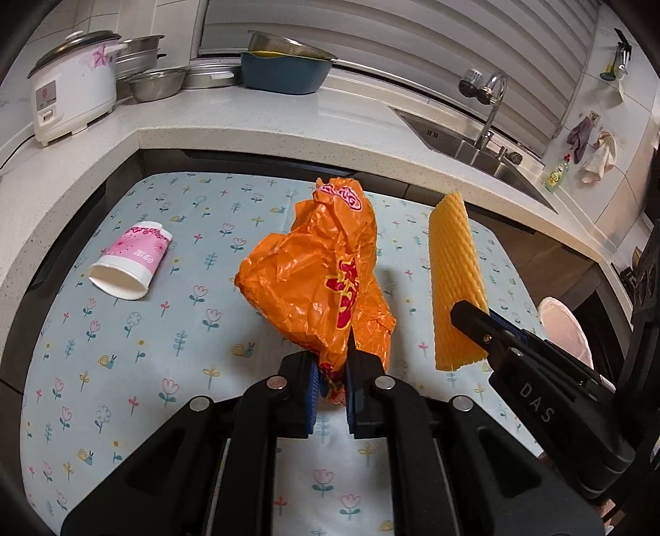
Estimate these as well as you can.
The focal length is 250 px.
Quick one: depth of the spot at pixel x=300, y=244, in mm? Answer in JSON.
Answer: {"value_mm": 87}
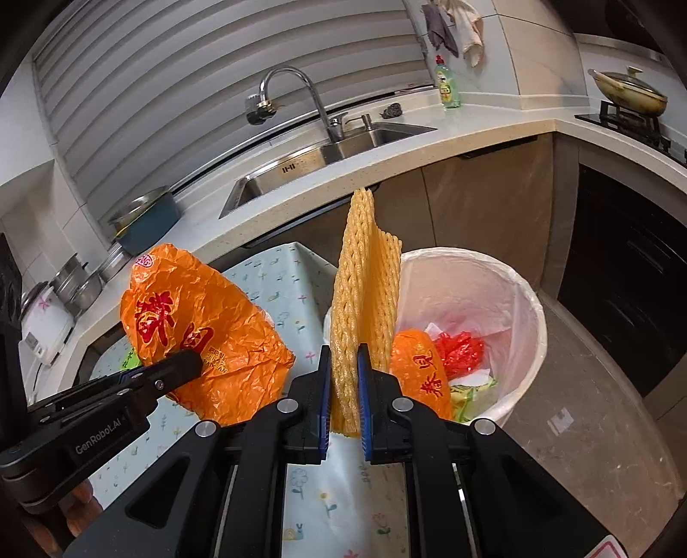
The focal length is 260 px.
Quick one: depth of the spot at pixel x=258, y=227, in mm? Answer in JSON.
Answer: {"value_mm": 477}
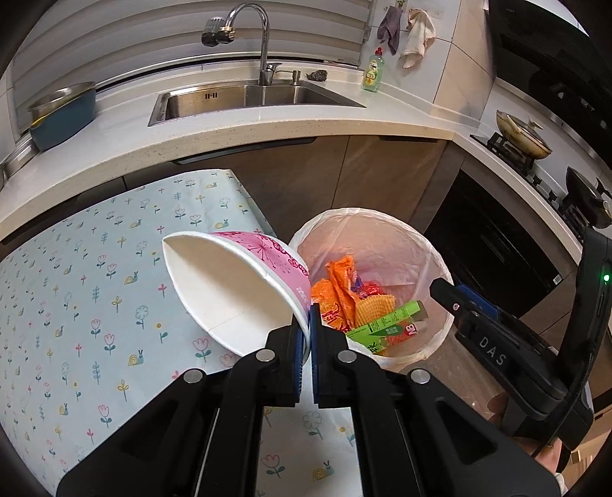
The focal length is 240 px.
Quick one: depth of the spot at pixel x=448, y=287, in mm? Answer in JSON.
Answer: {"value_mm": 160}
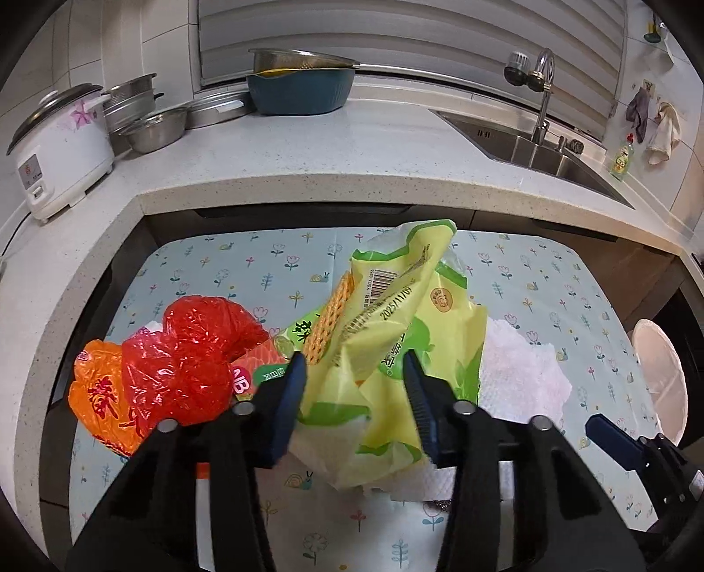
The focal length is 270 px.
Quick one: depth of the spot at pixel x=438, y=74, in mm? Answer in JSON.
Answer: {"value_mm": 646}
